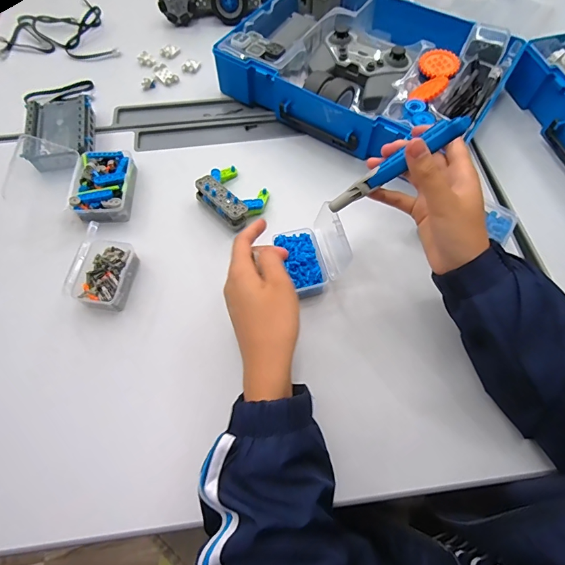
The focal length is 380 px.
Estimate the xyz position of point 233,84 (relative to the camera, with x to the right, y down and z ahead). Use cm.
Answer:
(-7.1, -28.7, 54.6)

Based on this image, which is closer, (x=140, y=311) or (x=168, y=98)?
(x=140, y=311)

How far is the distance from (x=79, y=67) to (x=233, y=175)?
345 millimetres

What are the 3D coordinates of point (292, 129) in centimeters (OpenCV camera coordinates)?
(1.5, -22.0, 54.4)

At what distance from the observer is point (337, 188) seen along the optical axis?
1.598ft

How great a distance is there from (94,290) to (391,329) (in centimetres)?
32.3

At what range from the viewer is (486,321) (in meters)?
0.323

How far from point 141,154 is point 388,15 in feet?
1.476

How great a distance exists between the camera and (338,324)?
422 mm

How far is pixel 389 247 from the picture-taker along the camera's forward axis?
459mm

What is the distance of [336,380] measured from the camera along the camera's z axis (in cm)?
38.9

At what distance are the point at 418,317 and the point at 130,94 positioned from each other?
520 millimetres

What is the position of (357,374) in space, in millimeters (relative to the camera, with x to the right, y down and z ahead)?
(77, 94, 392)

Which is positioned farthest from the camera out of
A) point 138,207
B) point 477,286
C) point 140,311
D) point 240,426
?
point 138,207

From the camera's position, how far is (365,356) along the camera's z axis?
40.0cm

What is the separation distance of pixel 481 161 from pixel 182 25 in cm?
54.2

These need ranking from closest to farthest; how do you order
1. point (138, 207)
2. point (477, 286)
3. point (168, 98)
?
point (477, 286)
point (138, 207)
point (168, 98)

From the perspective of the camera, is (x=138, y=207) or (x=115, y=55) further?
(x=115, y=55)

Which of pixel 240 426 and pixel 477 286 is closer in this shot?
pixel 240 426

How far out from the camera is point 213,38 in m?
0.639

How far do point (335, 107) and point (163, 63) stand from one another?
31.1 cm

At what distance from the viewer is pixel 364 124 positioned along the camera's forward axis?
47.1 centimetres

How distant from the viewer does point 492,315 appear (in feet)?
1.051
